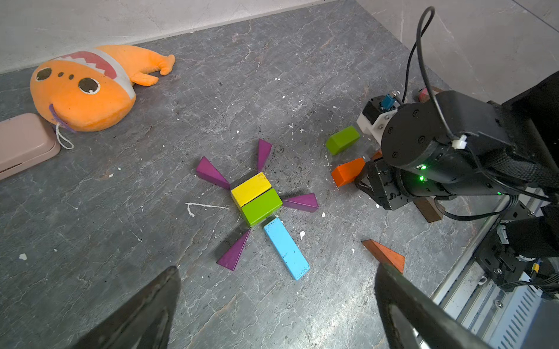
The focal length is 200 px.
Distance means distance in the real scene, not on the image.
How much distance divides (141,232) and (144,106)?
22.0cm

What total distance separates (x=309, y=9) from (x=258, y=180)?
572 millimetres

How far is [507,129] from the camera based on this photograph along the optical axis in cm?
16.4

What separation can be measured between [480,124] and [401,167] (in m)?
0.06

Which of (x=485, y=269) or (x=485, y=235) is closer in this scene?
(x=485, y=269)

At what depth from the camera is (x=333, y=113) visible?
44.6cm

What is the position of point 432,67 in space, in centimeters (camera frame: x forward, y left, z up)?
(62.2, -48.9, 32.2)

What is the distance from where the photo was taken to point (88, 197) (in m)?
0.29

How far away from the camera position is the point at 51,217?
0.900 ft

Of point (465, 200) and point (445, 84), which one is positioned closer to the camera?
point (465, 200)

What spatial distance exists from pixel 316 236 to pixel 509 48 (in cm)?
66.1

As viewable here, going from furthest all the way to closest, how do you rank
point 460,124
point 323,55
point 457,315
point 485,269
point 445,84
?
point 445,84, point 323,55, point 485,269, point 457,315, point 460,124

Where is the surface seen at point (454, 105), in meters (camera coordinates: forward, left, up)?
(0.151, -0.135, 0.050)

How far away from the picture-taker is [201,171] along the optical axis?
308 millimetres

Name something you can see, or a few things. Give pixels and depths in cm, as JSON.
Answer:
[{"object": "pinwheel", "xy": [255, 197], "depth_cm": 31.2}]

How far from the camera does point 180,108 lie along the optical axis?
378 millimetres

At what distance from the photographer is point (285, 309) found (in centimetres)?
28.6

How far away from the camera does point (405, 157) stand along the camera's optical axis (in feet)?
0.59
